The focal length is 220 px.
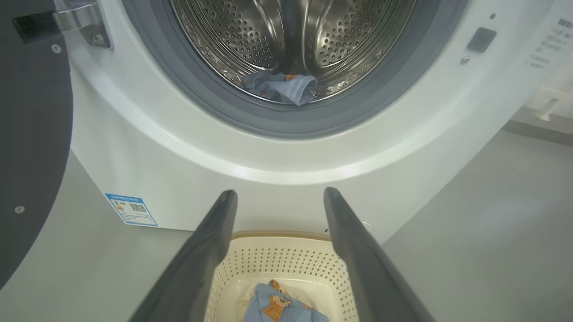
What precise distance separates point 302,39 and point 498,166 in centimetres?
93.2

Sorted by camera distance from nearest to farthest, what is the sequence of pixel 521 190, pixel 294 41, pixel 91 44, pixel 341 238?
1. pixel 341 238
2. pixel 91 44
3. pixel 294 41
4. pixel 521 190

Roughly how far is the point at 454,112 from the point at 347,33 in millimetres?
371

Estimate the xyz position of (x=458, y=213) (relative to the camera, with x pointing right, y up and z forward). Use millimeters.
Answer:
(525, -177, 651)

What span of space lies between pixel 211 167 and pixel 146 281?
0.292 meters

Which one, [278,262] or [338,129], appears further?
[278,262]

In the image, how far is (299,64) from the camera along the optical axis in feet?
1.926

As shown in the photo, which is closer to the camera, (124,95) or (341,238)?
(341,238)

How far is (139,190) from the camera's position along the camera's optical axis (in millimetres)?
374

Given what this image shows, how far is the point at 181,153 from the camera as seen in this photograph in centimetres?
31.5

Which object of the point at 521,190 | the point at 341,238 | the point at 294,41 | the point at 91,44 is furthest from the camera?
the point at 521,190

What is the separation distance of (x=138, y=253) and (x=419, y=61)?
590mm

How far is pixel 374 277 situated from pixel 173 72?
0.282 m

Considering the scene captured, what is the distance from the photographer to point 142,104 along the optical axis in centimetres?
27.7

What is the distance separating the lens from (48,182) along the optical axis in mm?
212

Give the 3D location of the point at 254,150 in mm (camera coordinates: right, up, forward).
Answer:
(-44, 7, 330)

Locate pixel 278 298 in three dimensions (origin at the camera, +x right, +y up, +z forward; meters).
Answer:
(-0.011, -0.244, 0.373)

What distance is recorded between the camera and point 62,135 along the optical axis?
0.212 metres

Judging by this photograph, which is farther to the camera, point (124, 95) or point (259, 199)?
point (259, 199)

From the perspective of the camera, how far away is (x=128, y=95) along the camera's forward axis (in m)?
0.268

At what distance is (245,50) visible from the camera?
22.56 inches

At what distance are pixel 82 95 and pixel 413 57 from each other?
37.8cm

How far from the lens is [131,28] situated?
21.9 centimetres
